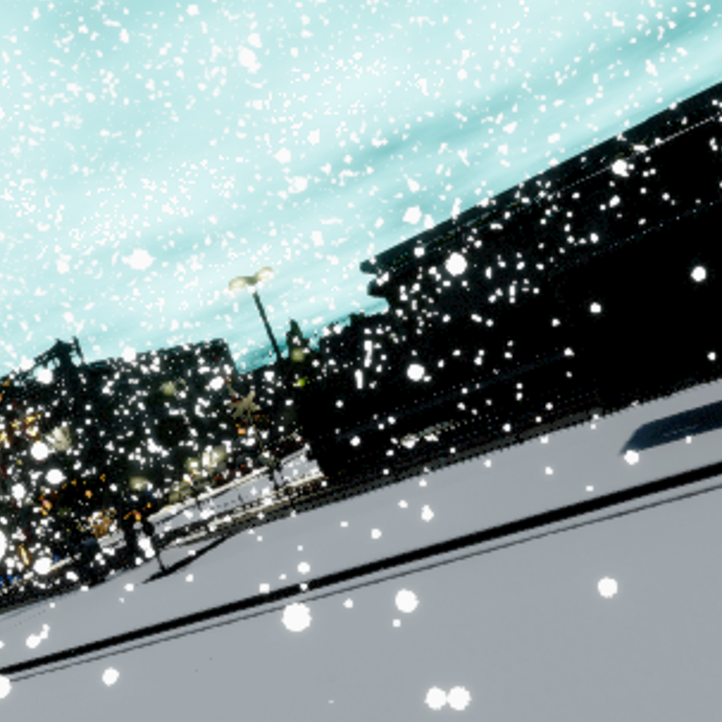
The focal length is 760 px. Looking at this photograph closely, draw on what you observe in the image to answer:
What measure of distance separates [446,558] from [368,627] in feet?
7.49

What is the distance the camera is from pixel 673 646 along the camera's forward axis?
678 cm

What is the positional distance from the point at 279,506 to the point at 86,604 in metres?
8.03

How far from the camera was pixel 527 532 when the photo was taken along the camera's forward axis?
40.1ft

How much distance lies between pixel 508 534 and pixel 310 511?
1396cm

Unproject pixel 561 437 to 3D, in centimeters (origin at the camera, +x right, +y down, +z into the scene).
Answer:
(526, 205, 2034)

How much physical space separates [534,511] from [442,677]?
193 inches

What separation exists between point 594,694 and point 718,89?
38.7m

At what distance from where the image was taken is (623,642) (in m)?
7.27

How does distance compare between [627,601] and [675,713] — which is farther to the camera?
[627,601]

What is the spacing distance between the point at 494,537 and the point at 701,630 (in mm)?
5817

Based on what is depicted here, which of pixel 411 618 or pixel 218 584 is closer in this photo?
pixel 411 618

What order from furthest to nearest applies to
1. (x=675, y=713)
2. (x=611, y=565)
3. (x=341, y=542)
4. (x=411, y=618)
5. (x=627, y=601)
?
(x=341, y=542) → (x=411, y=618) → (x=611, y=565) → (x=627, y=601) → (x=675, y=713)

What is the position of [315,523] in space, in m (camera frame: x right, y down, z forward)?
(-1.39, 4.84, 22.68)

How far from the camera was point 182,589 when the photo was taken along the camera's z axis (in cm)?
1874

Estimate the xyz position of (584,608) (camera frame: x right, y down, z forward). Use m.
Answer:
(2.43, 2.72, 8.43)

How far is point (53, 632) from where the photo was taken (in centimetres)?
2002

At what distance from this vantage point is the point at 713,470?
36.8 ft

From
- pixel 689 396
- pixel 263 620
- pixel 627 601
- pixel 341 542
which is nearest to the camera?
pixel 627 601

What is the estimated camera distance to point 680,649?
22.0 feet

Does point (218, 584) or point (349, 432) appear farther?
point (349, 432)

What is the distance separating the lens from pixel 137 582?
23.6 metres

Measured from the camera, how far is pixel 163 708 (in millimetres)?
10745
